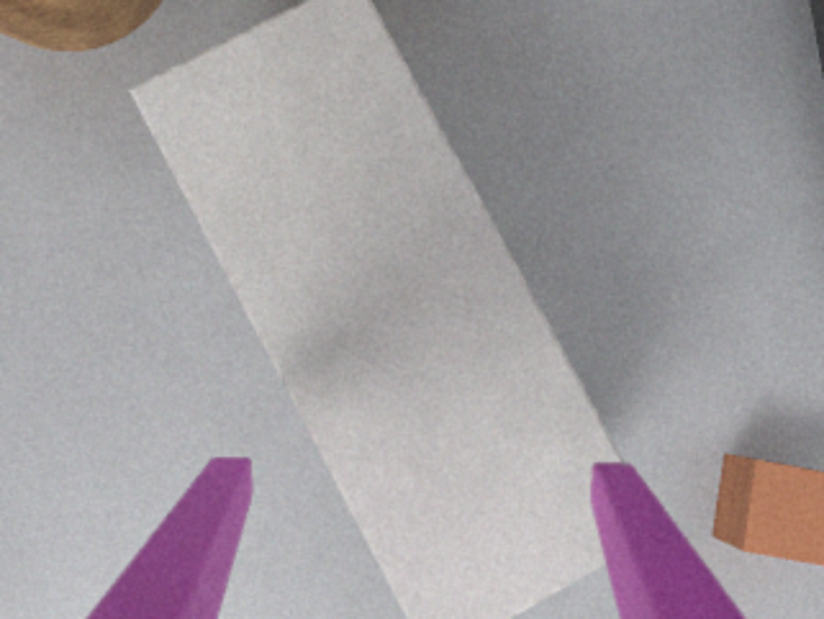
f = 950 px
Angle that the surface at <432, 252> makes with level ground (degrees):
0°
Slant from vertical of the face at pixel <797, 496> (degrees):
90°
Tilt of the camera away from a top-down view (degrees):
5°
